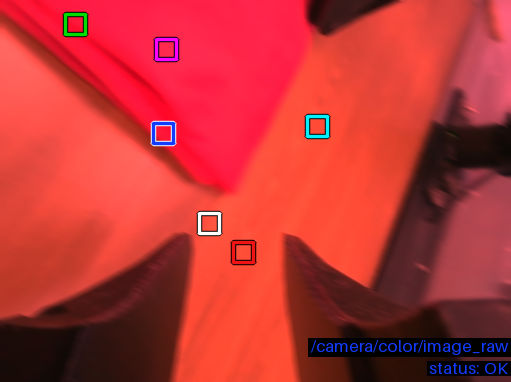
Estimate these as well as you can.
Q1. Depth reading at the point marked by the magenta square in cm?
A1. 20.2

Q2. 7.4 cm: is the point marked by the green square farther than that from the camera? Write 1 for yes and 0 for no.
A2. 1

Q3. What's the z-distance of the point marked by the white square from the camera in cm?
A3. 23.8

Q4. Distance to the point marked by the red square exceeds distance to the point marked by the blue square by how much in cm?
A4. 5.2

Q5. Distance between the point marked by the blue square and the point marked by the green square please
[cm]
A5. 6.7

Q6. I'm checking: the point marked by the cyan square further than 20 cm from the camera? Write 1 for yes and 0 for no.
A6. 1

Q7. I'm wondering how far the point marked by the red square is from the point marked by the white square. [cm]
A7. 3.7

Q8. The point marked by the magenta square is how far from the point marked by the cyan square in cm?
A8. 15.8

